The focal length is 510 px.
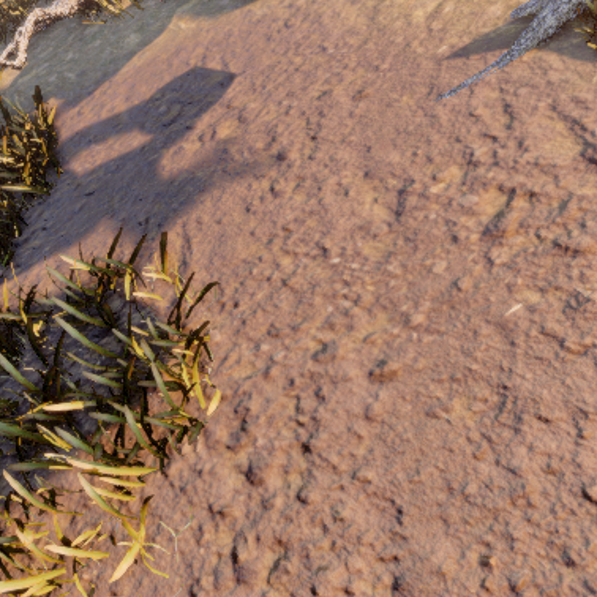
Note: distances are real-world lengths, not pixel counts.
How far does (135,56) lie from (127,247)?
7259 mm

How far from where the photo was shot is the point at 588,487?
134 inches

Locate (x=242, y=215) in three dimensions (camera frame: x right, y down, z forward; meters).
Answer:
(-0.77, -1.09, 7.30)

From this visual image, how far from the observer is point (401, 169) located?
667 cm

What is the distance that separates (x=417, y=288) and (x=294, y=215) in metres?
2.26

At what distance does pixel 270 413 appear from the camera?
4.86 m

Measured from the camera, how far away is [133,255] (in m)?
6.96

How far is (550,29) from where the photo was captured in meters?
7.16

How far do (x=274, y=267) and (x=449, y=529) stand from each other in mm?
3757

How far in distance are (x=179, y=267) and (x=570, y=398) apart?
16.6 feet

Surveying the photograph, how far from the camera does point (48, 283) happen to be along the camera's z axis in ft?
26.3

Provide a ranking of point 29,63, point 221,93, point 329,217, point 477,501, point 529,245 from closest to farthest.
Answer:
point 477,501
point 529,245
point 329,217
point 221,93
point 29,63

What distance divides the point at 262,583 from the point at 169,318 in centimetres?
336

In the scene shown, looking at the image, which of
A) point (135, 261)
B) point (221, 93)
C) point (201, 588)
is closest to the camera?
point (201, 588)

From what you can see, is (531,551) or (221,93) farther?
(221,93)

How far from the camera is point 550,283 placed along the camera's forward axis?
15.5 feet

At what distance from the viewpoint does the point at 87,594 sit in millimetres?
4182

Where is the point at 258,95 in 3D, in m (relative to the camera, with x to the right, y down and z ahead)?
(-0.68, -3.43, 9.46)

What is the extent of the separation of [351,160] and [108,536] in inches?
216

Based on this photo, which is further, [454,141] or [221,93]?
[221,93]

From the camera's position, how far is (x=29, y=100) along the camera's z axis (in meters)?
14.0

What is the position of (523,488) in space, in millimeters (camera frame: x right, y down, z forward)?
(1684, 1424, 3560)

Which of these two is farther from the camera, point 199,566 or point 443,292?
point 443,292
